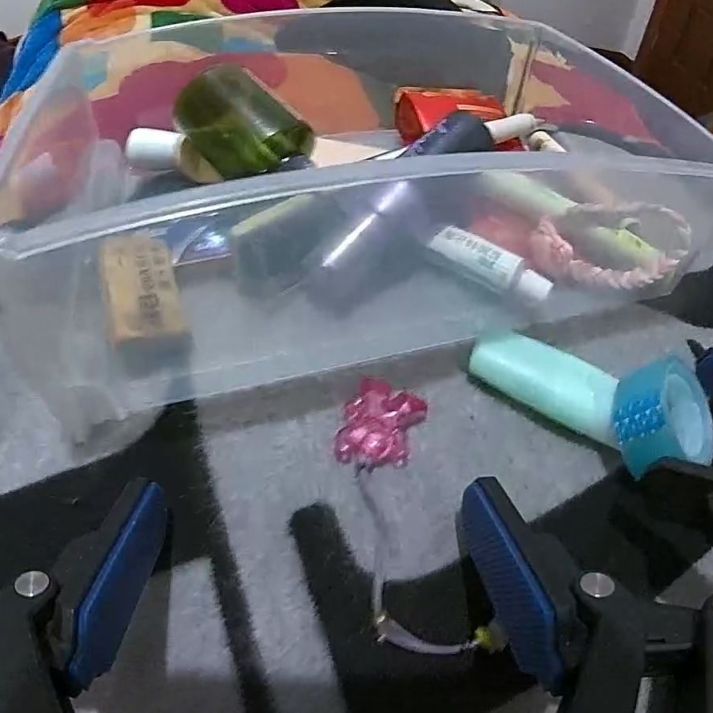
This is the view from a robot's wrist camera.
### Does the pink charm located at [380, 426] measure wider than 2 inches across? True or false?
False

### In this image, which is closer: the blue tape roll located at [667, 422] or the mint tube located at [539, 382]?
The blue tape roll

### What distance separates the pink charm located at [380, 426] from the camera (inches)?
About 5.6 inches

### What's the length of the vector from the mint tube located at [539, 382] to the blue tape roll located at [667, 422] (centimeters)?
About 4.2 centimeters

